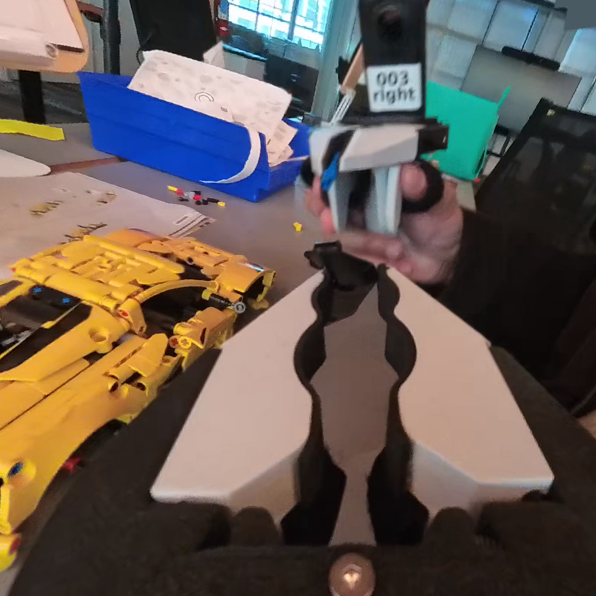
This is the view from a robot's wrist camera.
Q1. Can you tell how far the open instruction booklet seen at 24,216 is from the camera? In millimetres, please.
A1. 412 mm, roughly.

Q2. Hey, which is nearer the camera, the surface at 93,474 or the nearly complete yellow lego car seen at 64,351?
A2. That's the surface at 93,474.

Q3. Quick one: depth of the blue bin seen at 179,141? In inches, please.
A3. It's about 23.6 in away.

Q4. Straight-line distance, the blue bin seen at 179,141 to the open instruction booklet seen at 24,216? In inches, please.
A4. About 10.0 in apart.

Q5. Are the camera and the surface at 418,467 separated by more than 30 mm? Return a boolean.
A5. True

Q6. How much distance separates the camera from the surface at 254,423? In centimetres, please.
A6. Depth: 7.7 cm.

